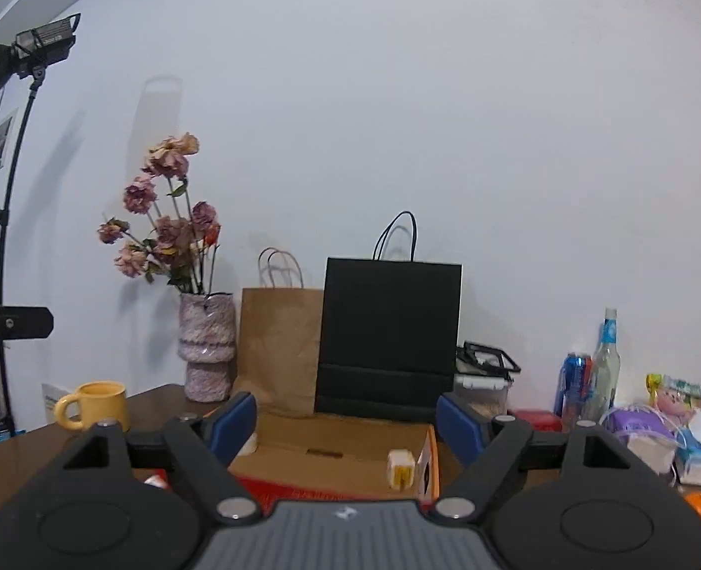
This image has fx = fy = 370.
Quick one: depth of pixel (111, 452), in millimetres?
64 mm
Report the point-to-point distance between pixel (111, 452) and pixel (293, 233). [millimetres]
779 mm
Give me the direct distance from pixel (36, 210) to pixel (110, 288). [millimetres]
647 mm
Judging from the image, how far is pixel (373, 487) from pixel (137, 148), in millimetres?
1097 mm
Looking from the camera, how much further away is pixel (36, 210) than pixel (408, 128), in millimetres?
317 mm
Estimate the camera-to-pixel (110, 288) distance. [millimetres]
962 mm
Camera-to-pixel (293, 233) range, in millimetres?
824 mm
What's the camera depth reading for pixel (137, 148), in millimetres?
952 mm
